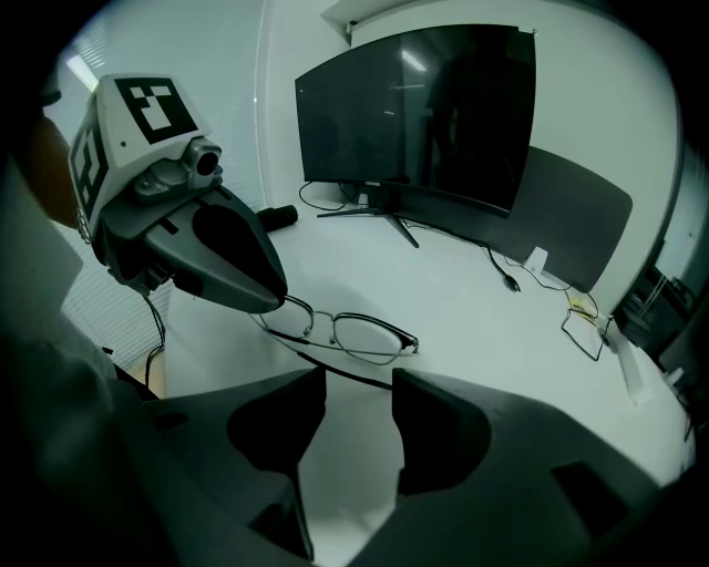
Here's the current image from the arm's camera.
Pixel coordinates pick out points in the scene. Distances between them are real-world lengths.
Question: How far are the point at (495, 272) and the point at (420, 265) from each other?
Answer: About 0.163m.

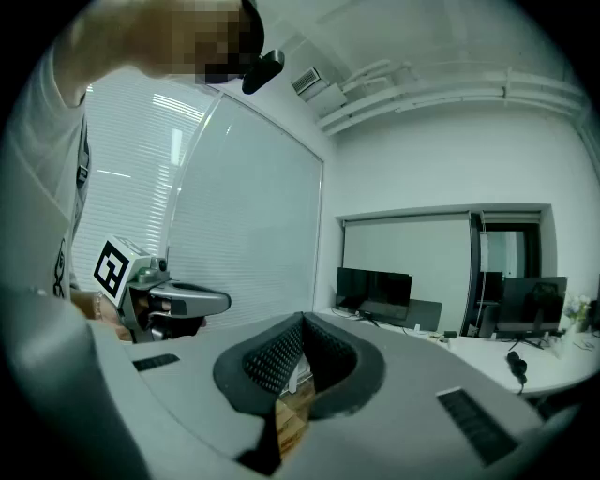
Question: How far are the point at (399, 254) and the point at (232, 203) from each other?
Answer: About 1.550m.

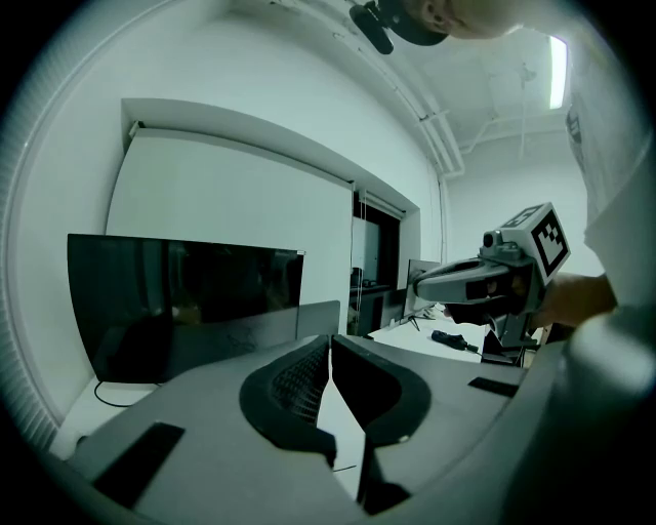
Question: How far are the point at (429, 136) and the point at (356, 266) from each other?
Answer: About 2.001m.

